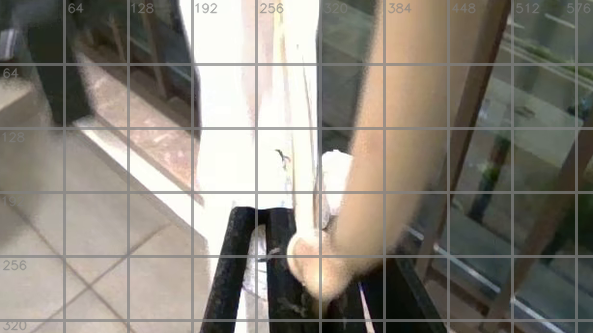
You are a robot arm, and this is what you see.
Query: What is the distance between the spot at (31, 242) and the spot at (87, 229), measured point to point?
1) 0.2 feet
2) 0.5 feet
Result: 2
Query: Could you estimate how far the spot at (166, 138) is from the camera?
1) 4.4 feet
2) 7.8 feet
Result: 1
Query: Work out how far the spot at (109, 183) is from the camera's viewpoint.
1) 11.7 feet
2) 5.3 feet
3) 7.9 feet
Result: 2
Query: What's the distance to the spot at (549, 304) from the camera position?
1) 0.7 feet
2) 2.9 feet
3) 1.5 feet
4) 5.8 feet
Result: 2
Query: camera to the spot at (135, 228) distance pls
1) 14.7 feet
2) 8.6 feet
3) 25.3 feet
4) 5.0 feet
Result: 4
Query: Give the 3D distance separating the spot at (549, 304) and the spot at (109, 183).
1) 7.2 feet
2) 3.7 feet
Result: 2
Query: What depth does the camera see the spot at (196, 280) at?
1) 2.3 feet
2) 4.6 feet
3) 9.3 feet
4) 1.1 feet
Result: 2
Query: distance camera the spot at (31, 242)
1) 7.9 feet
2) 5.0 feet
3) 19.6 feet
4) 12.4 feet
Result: 2
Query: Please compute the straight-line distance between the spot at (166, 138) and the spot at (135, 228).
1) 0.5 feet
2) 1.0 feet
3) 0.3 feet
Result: 2
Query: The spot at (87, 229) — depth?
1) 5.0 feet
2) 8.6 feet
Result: 1
